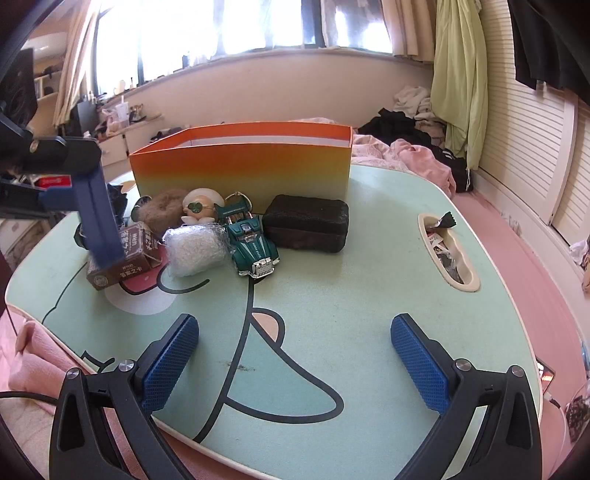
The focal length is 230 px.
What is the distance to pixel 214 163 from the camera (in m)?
0.18

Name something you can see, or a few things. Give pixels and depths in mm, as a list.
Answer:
- toy car (253, 246): 145 mm

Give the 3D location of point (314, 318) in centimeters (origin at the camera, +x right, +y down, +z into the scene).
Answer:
(1.2, 4.0, 12.8)

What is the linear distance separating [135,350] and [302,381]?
3.77 inches

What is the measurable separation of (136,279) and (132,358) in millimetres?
67

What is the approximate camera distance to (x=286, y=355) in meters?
0.11

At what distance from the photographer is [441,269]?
0.506 ft

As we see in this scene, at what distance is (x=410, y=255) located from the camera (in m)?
0.17

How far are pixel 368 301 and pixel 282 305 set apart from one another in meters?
0.06

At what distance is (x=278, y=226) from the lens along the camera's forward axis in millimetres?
163

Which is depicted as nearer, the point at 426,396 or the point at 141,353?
the point at 426,396

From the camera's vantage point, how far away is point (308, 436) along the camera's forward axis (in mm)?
75

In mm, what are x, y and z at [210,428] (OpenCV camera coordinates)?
(-38, 81, 73)

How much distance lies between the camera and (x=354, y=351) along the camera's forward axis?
111mm

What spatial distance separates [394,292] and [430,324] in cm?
3.4

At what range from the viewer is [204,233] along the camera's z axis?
0.14m

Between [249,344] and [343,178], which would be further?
[343,178]
